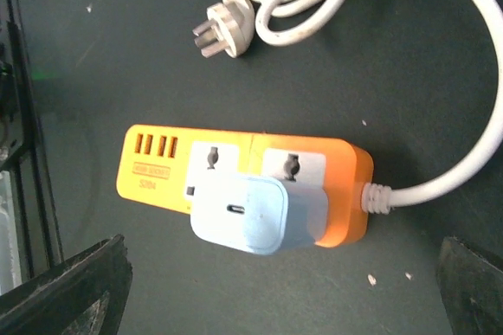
[request] Measuring horizontal pixel position from the image's left edge, is the white charger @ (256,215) farther from that edge than the orange power strip?
[reply] yes
[request] A pointer held at the orange power strip should indicate the white charger. Which way in the image does it aim horizontally, right or left?
[reply] right
[request] In OpenGL-style texture coordinates with v = 0 at the bottom of the image, which has the smaller v, the white charger or the orange power strip?
[reply] the white charger
